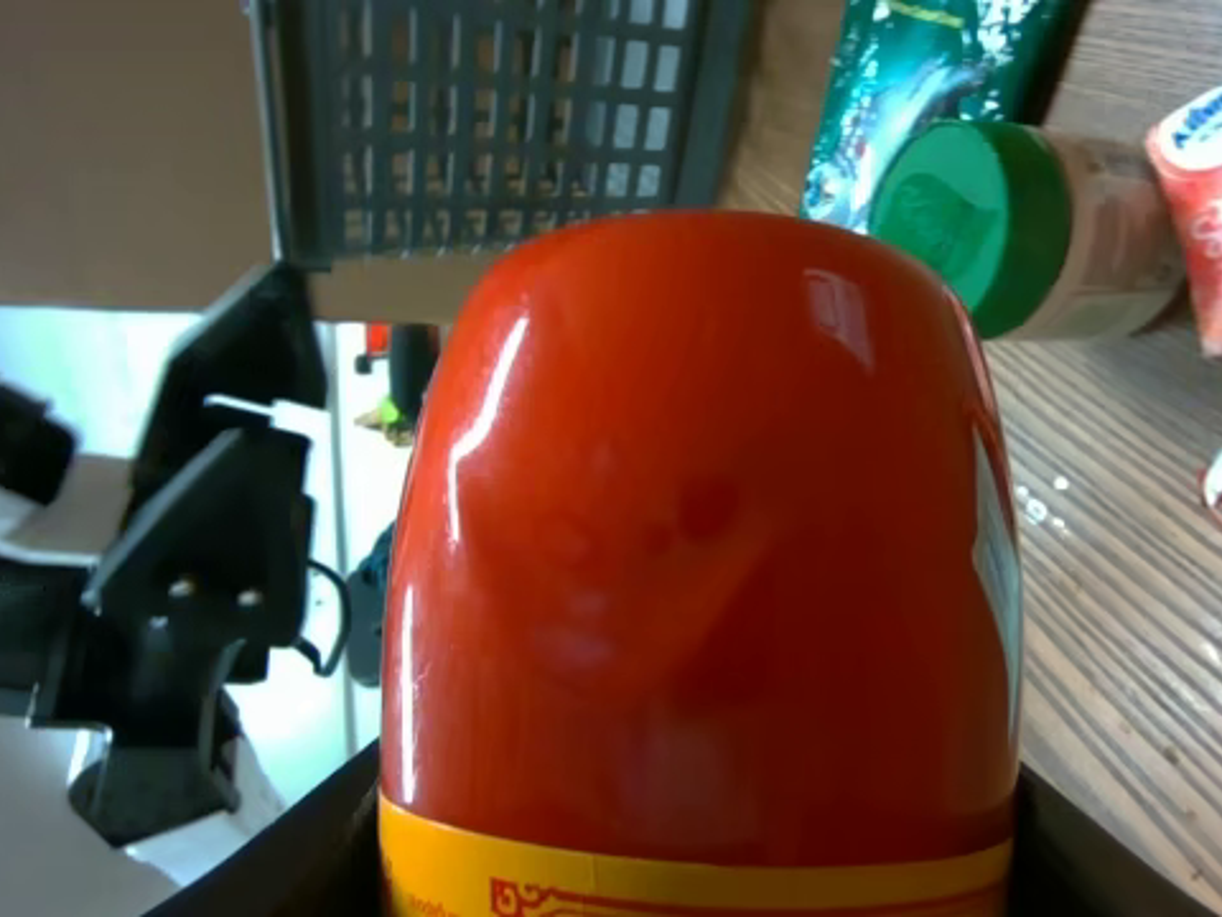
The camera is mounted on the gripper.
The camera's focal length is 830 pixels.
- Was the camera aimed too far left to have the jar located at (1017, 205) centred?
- yes
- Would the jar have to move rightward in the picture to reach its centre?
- no
